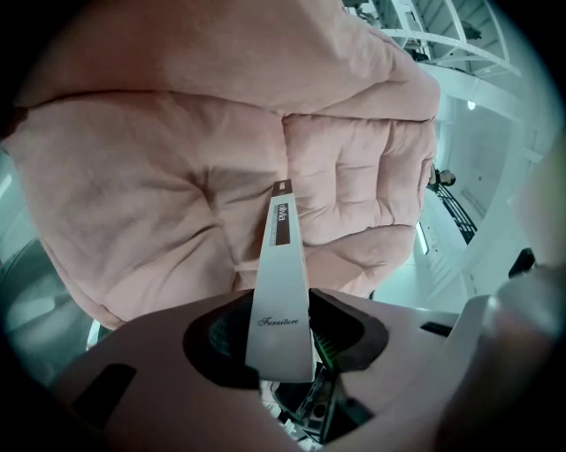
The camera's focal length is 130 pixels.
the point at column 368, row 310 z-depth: 58 mm
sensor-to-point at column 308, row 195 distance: 309 mm
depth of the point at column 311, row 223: 340 mm
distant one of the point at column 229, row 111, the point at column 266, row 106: the point at column 266, row 106
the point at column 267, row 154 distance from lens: 192 mm
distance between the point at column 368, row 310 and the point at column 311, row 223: 287 mm
